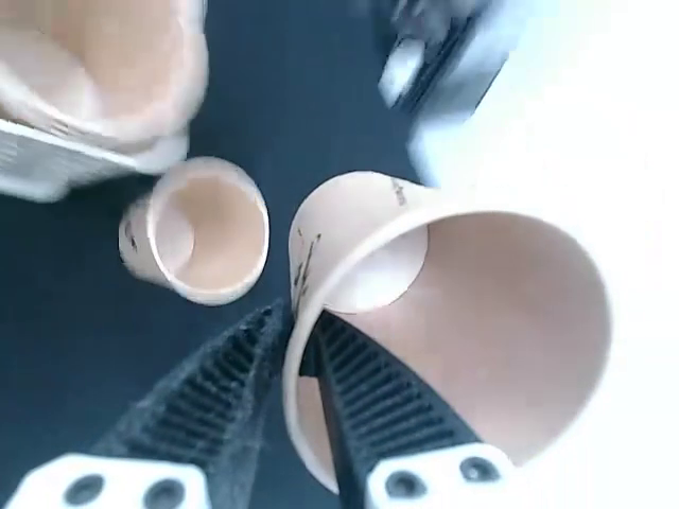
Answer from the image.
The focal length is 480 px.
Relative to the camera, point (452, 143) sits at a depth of 100.9 centimeters.
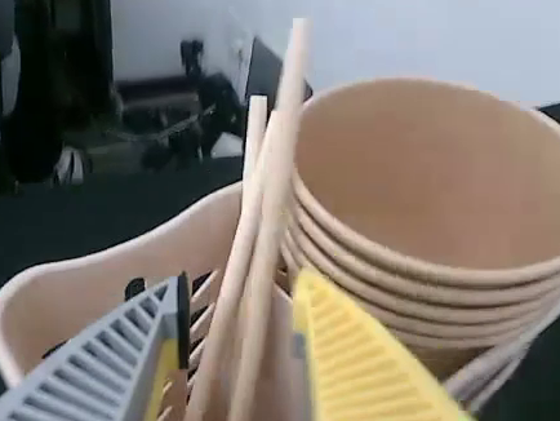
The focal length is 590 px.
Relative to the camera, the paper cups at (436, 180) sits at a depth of 18.9 centimeters.
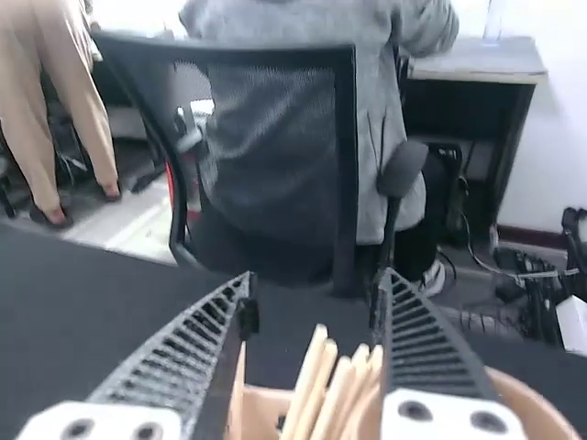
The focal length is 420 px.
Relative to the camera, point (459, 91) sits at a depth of 122.3 centimeters.
